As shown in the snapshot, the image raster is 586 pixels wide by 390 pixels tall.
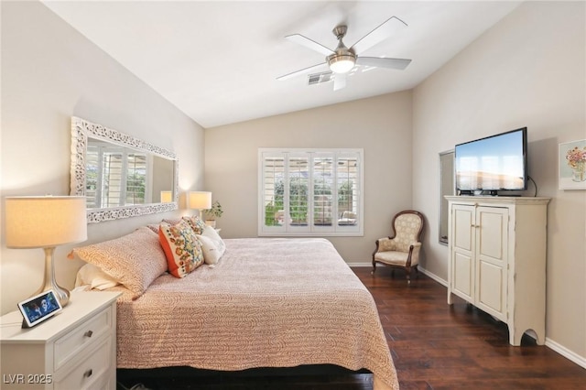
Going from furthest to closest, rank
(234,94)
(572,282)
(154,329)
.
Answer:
(234,94) → (572,282) → (154,329)

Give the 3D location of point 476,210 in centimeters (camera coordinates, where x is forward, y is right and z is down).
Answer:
(278, 193, 16)

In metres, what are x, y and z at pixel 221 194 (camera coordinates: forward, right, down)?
(4.90, -1.33, -0.01)

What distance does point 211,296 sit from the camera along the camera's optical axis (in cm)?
171

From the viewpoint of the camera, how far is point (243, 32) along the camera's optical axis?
2262mm

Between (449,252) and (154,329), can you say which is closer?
(154,329)

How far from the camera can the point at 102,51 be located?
7.10 ft

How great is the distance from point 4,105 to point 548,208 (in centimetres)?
406

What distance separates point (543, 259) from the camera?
2377mm

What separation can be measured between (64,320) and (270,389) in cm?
132

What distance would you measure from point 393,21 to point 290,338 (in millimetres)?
2255

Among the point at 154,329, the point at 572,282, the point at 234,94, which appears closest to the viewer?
the point at 154,329

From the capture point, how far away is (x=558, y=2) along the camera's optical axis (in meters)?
2.29

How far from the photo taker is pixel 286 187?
193 inches

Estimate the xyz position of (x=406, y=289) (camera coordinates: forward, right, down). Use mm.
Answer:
(3713, 1591, 1333)

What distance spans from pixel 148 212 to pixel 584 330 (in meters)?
4.03

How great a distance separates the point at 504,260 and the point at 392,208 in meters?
2.47

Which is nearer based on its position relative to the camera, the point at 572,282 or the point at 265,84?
the point at 572,282

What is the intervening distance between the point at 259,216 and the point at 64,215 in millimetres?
3578

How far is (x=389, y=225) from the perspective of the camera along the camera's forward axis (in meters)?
4.87

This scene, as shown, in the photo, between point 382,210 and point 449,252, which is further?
point 382,210

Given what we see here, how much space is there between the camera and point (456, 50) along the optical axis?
11.6 feet

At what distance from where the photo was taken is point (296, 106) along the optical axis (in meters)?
4.60
